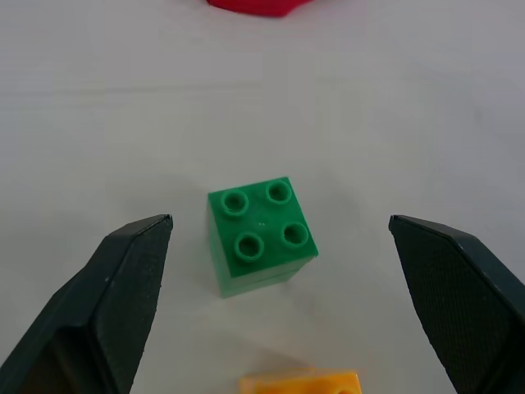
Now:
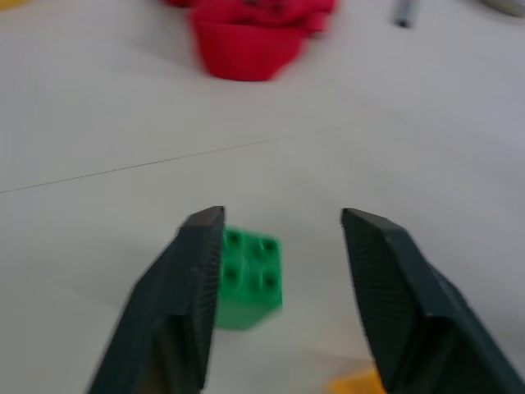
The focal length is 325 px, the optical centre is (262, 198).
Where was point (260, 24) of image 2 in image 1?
out of view
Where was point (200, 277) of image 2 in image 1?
on the gripper
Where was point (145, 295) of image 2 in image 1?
on the gripper
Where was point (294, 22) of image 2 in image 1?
out of view
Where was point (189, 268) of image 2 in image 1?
on the gripper
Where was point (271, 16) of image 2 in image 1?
out of view
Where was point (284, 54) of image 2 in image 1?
out of view
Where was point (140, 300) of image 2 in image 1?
on the gripper
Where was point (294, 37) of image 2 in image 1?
out of view
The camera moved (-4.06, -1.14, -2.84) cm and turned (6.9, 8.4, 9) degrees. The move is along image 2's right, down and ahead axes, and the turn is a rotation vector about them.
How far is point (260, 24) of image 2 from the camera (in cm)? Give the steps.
In image 1: out of view, so can't triangulate
Estimated depth ≈ 26.7 cm
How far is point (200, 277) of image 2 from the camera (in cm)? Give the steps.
In image 1: it moves with the camera, so can't triangulate
Estimated depth ≈ 6.5 cm
